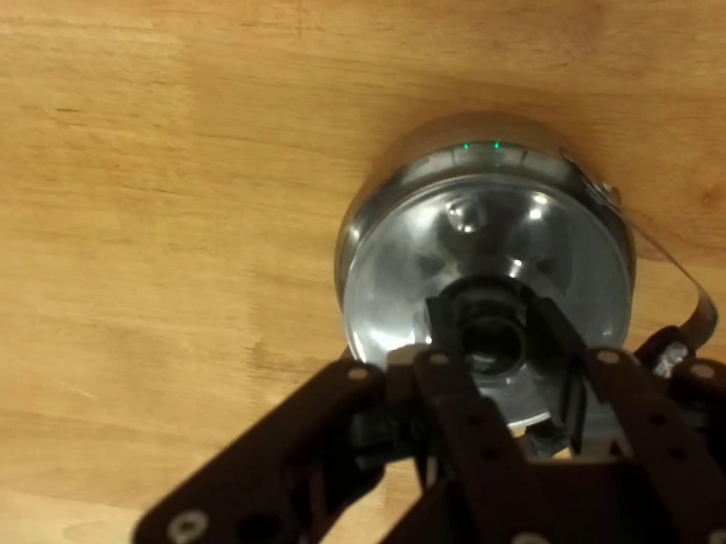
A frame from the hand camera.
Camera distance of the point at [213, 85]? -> 24.3 centimeters.
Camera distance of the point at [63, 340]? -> 32.5 centimeters.
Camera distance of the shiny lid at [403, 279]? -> 18.0 centimeters.
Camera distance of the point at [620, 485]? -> 8.8 centimeters.
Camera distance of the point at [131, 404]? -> 34.0 centimeters.
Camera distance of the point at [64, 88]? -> 25.5 centimeters.
